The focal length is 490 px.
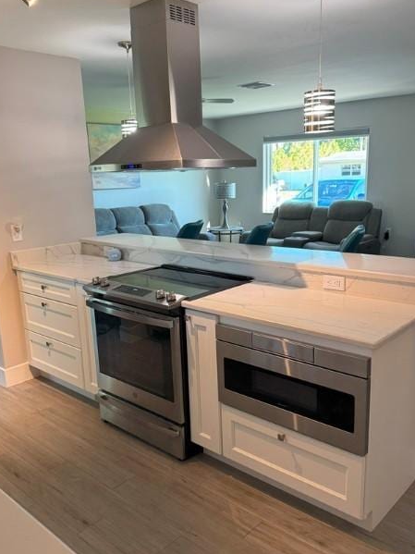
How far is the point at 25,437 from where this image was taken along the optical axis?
2.99 meters

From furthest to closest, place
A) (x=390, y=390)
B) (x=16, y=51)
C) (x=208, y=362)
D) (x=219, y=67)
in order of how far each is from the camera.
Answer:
(x=219, y=67)
(x=16, y=51)
(x=208, y=362)
(x=390, y=390)

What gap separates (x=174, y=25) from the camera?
2.69 meters

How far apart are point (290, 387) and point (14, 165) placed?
2639mm

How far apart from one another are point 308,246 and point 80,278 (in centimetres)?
499

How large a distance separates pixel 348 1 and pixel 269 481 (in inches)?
104

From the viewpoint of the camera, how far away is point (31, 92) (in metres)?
3.65

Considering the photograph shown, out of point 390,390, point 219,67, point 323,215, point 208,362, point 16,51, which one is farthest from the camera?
point 323,215

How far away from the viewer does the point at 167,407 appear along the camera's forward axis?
269 centimetres

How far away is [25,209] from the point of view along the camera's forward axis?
3.72 m

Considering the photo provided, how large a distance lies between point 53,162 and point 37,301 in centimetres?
111

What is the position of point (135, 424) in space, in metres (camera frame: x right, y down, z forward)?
(-0.43, 0.88, 2.89)

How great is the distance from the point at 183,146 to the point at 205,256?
0.87 m

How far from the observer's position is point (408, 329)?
2154mm

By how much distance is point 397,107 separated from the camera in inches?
291

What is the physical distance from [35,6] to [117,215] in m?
5.07

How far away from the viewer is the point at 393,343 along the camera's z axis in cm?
203

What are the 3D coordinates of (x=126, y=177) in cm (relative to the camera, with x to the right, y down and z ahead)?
(-134, -164, 813)

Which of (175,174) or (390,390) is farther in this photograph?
(175,174)

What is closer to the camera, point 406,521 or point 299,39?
point 406,521

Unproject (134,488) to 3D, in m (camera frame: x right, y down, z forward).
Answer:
(-0.37, 1.08, 2.47)

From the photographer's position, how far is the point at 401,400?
2.19 metres

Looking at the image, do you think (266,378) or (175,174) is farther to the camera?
(175,174)
